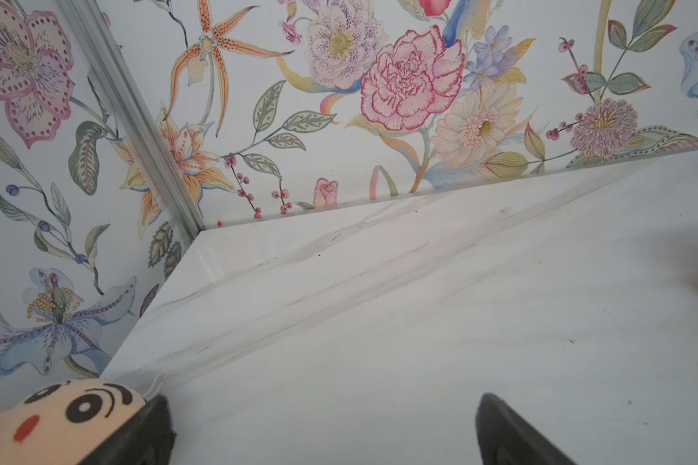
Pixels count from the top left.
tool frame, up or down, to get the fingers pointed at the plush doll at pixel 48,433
down
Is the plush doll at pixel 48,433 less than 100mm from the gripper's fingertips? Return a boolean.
false
